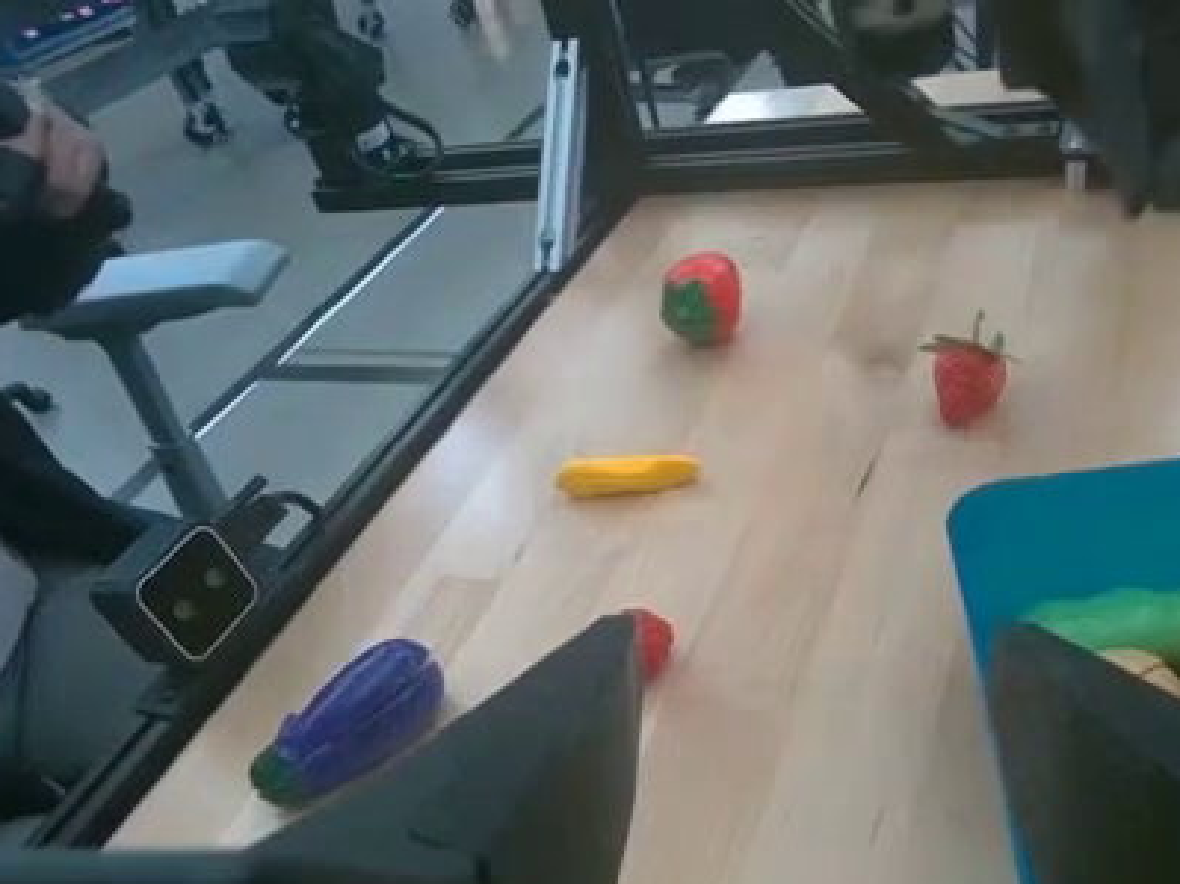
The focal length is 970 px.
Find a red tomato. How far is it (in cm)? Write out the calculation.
Location: (705, 279)
Edge pixels: (702, 255), (702, 344)
Size in pixels = 344 − 255 = 89 px
Physical size ≈ 4.6 cm
Depth = focal length × physical size / size in pixels = 970 × 4.6 / 89 = 50.1 cm
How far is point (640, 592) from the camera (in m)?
0.40
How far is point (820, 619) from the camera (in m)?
0.37
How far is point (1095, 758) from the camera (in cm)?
8.3
